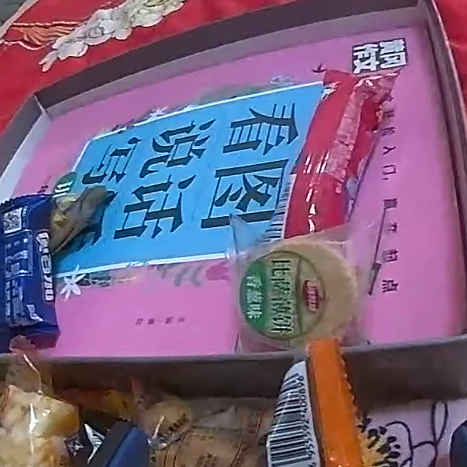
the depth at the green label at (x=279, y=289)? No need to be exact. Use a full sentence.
Looking through the camera, the green label at (x=279, y=289) is about 14 cm away.
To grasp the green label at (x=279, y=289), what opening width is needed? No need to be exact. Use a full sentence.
To grasp the green label at (x=279, y=289), the gripper must open about 3 cm.
